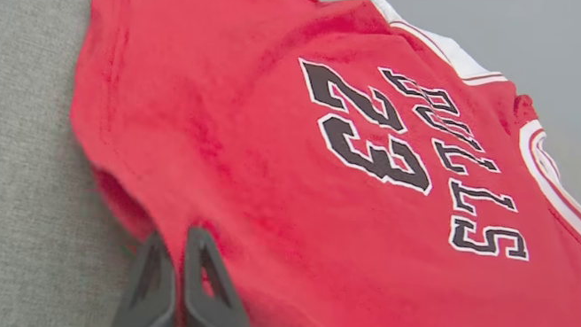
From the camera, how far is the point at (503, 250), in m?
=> 0.291 meters
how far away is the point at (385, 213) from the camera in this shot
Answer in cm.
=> 24.7 centimeters
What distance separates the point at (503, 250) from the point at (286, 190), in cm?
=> 15.6 centimeters
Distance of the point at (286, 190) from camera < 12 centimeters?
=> Nope
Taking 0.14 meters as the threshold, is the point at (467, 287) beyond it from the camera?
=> Yep
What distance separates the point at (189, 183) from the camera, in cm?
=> 17.3 centimeters
